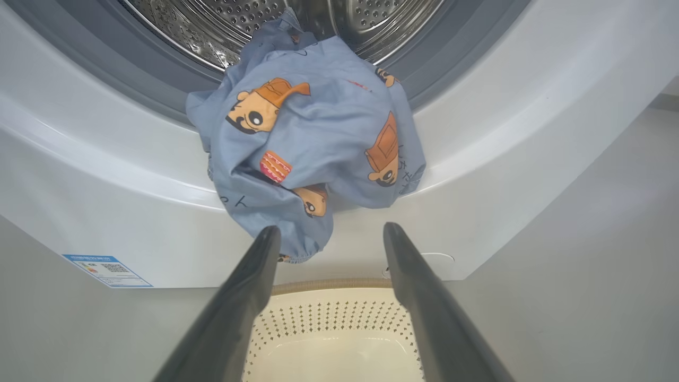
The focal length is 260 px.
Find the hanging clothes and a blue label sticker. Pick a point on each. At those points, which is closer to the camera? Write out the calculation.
Hanging clothes: pixel (313, 133), depth ≈ 14.7 cm
Blue label sticker: pixel (105, 269), depth ≈ 32.1 cm
Depths: 14.7 < 32.1
Answer: hanging clothes
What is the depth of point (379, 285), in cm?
29.7
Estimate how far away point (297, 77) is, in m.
0.157
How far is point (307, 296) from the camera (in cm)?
29.5
